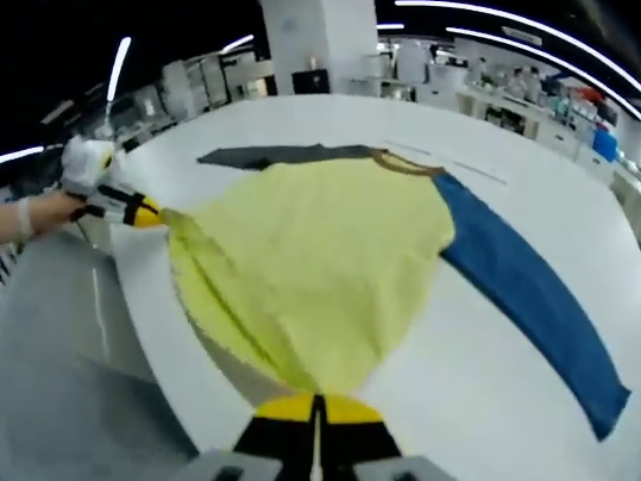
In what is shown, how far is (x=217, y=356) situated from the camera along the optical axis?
18.6 cm

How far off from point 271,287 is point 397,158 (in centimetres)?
35.0

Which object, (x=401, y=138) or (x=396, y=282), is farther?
(x=401, y=138)

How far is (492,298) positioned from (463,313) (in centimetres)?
4.4

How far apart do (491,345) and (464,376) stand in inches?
1.66

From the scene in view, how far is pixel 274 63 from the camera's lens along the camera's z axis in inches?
106.82

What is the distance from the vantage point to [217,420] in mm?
142

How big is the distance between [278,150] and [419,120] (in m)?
0.479

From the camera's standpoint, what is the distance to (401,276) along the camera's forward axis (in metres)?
0.229

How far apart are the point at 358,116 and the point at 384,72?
211.3cm

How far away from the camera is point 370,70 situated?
2.237 meters

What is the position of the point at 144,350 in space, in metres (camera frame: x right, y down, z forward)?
(-0.182, 0.106, 0.191)

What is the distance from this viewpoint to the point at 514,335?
167 mm

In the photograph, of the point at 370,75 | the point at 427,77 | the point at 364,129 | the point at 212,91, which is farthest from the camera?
the point at 212,91

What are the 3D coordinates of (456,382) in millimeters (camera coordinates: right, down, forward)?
(106, 105, 148)

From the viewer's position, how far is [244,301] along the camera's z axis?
8.85 inches

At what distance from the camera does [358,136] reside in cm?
57.8

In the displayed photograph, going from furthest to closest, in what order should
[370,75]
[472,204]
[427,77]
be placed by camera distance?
[370,75] → [427,77] → [472,204]

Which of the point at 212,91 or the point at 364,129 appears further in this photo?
the point at 212,91

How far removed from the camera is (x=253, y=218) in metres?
0.334

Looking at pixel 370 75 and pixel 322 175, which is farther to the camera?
pixel 370 75

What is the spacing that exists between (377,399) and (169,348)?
0.640ft

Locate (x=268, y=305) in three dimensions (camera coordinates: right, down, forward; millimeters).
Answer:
(-48, 59, 219)
